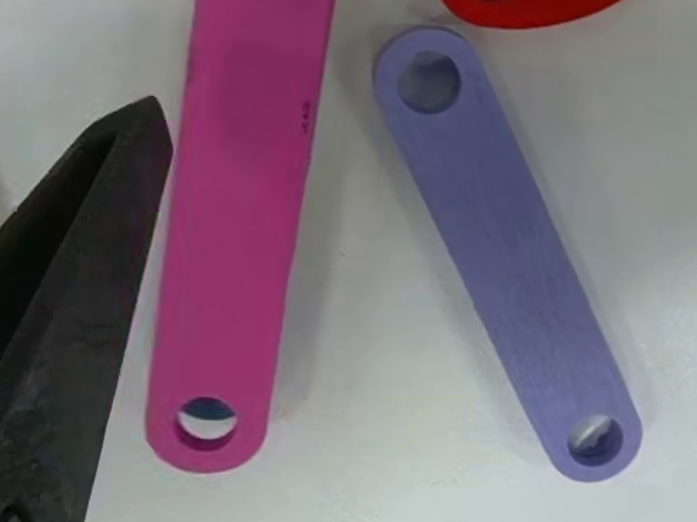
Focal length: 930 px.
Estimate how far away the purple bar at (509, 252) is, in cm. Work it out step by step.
Actual span ~ 1.8 cm
Endpoints: (460, 276), (556, 231)
Span in the image = sqrt((556 - 460)**2 + (276 - 231)**2) = 106 px
Depth = focal length * actual span / span in the image = 930 * 1.8 / 106 = 15.8 cm
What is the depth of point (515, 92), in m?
0.15
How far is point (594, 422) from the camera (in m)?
0.17
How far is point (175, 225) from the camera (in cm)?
14.1
